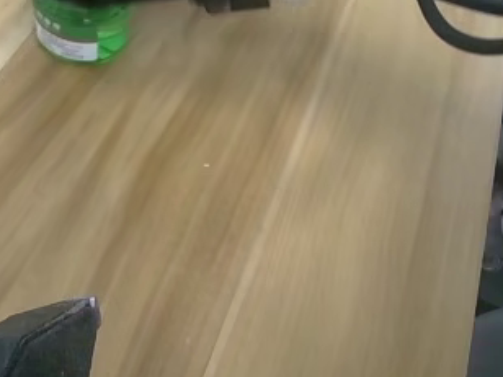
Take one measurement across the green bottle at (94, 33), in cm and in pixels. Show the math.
True span ≈ 4.1 cm
Edges: (34, 23), (128, 39)
Span in pixels = √((128 − 34)² + (39 − 23)²) = 95 px
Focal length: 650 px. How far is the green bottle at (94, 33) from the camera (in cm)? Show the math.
Distance = focal length × true span ÷ span in pixels = 650 × 4.1 ÷ 95 = 28.1 cm
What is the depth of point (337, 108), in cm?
32.6
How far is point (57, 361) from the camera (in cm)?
8.4
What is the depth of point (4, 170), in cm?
26.6
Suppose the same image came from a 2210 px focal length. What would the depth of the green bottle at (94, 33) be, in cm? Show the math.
Distance = focal length × true span ÷ span in pixels = 2210 × 4.1 ÷ 95 = 95.4 cm
